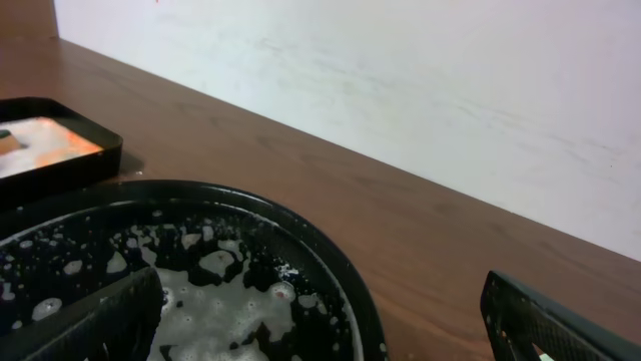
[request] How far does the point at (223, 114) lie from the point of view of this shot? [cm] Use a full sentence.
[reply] The range from the camera to the point at (223, 114) is 65.6 cm.
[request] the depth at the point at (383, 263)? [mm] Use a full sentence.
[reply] The estimated depth of the point at (383, 263) from the camera is 381 mm.
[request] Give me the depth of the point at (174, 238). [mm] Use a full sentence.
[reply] Along the camera's viewing axis, the point at (174, 238) is 335 mm out.
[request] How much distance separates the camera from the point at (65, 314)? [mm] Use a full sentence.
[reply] From the viewpoint of this photo, the point at (65, 314) is 66 mm away.
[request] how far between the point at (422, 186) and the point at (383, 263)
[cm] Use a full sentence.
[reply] The Euclidean distance from the point at (422, 186) to the point at (383, 263) measures 24.8 cm.
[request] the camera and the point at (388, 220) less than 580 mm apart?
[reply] Yes
